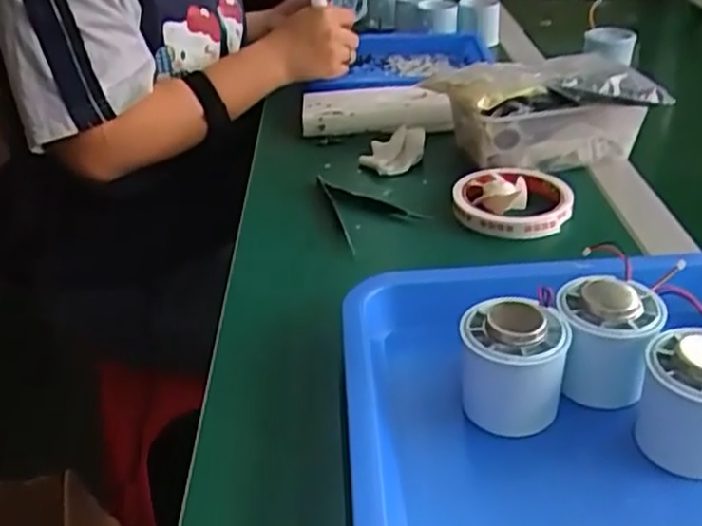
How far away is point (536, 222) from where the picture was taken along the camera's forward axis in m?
0.543

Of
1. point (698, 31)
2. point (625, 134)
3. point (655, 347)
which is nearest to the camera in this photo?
point (655, 347)

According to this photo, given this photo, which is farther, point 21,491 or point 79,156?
point 21,491

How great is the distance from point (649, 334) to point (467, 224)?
0.707 ft

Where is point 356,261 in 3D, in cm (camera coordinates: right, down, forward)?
(0.4, -0.1, 54.3)

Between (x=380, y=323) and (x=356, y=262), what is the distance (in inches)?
3.74

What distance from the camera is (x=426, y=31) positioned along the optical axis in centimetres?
92.4

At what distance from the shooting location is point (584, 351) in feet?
1.262

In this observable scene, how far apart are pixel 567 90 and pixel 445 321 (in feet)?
0.762

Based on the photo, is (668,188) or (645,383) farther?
(668,188)

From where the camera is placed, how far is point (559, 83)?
1.895 feet

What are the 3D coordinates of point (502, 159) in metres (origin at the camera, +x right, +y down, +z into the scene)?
(0.127, -0.086, 0.615)

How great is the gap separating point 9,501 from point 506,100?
2.132ft

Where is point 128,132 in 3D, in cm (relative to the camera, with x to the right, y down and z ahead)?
(-20.8, -12.2, 70.0)

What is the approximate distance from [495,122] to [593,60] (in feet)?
0.464

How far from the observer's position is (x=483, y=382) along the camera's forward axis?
1.245ft

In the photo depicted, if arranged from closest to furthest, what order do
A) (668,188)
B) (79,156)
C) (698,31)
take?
(79,156) → (698,31) → (668,188)

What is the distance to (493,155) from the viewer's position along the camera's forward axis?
2.031ft

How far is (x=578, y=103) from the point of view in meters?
0.588

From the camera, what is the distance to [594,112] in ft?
1.976

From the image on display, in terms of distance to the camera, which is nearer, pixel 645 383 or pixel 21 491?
pixel 645 383

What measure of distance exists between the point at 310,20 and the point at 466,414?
1.614ft

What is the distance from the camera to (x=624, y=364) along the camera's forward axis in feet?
1.249
